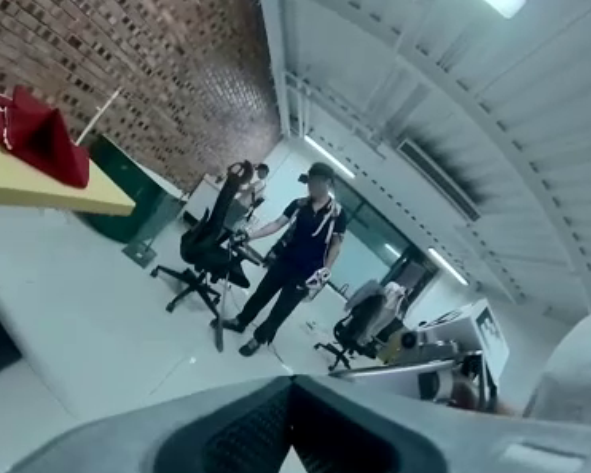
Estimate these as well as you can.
Comparing point [80, 239] and point [160, 212], the smaller distance from the camera belongs to point [80, 239].
Point [188, 164] has a depth from the camera of 299 cm.
Point [328, 88] sits 333 cm from the camera.
The range from the camera to point [96, 269] is 132 cm.
Point [231, 295] is at a depth of 260 cm.
Point [424, 386] has a depth from the camera of 14 cm.
